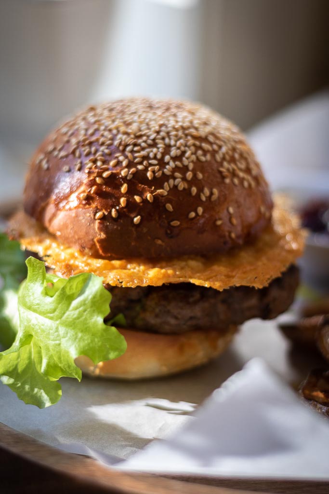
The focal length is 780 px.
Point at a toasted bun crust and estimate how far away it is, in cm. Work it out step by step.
Pixel: (148, 181)
Opposite edges: (27, 177), (266, 187)
Apparent size = sqrt((266 - 27)^2 + (187 - 177)^2) = 239 px
Real size ≈ 9.5 cm
Distance = focal length * real size / apparent size = 780 * 9.5 / 239 = 31.0 cm
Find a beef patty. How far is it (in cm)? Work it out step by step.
Pixel: (201, 305)
Opposite edges: (110, 313), (292, 297)
Apparent size = sqrt((292 - 110)^2 + (313 - 297)^2) = 183 px
Real size ≈ 7.3 cm
Distance = focal length * real size / apparent size = 780 * 7.3 / 183 = 31.1 cm
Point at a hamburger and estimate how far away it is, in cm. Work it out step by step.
Pixel: (161, 228)
Opposite edges: (62, 123), (247, 319)
Apparent size = sqrt((247 - 62)^2 + (319 - 123)^2) = 270 px
Real size ≈ 10.8 cm
Distance = focal length * real size / apparent size = 780 * 10.8 / 270 = 31.2 cm
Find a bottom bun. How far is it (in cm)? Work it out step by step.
Pixel: (160, 353)
Opposite edges: (81, 368), (232, 337)
Apparent size = sqrt((232 - 81)^2 + (368 - 337)^2) = 154 px
Real size ≈ 6.3 cm
Distance = focal length * real size / apparent size = 780 * 6.3 / 154 = 31.9 cm
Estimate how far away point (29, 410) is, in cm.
29.6
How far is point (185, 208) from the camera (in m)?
0.305
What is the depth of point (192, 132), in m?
0.320
